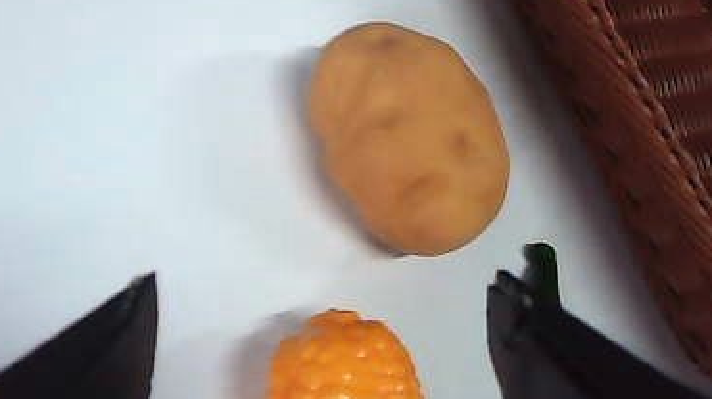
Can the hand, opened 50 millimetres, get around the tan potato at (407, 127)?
No
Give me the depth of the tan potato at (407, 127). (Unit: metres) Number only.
0.297
